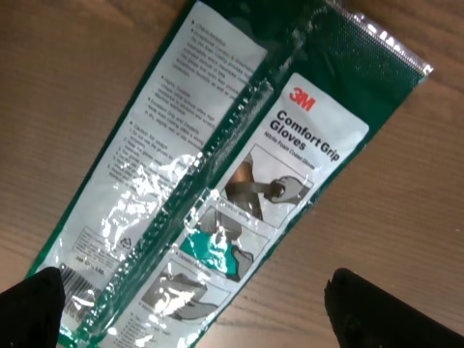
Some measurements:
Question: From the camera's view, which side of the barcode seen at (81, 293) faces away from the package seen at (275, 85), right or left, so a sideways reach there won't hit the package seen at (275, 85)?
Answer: Left.

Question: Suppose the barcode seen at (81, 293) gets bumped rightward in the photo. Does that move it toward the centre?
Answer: Yes.

